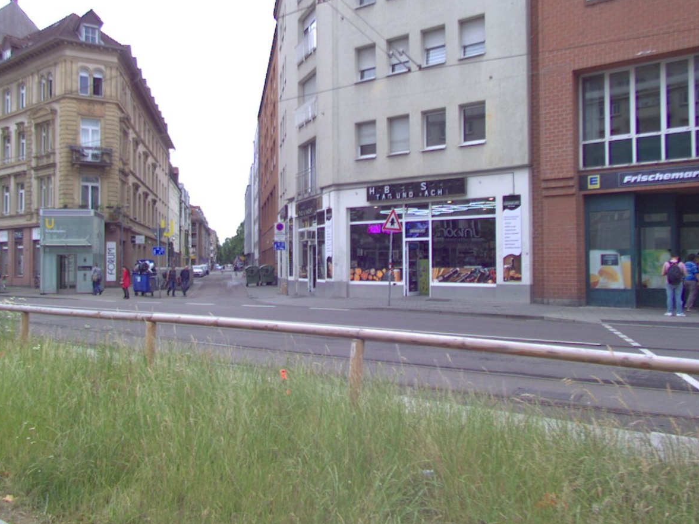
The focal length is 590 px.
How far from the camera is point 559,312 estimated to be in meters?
18.3

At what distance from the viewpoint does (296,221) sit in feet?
93.9

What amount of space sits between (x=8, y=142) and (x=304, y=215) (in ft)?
91.3

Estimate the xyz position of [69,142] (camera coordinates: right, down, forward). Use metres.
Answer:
(-17.80, -7.40, 35.94)

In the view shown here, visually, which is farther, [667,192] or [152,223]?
[152,223]

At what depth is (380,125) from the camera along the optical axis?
2301 centimetres

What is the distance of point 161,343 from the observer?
11068 millimetres

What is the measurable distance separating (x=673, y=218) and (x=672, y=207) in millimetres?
334

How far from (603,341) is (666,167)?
8.67m

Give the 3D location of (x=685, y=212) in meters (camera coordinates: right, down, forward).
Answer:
(10.53, -1.55, 19.93)

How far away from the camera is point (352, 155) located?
933 inches

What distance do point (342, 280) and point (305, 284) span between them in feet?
12.3

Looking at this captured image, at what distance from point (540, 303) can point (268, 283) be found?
23.8 m

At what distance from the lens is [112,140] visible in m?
37.3

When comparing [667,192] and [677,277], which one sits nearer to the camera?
[677,277]

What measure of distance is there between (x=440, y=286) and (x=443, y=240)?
6.93 metres

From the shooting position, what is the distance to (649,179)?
18.5 meters

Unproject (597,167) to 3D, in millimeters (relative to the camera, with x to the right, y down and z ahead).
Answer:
(7757, -2894, 19581)

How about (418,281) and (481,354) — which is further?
(418,281)

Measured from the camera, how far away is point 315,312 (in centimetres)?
1930

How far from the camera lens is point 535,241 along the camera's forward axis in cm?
2021

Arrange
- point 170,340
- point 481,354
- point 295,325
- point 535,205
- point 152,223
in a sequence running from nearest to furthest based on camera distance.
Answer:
point 481,354, point 170,340, point 295,325, point 535,205, point 152,223

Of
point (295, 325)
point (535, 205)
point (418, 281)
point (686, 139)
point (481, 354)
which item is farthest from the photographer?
point (418, 281)
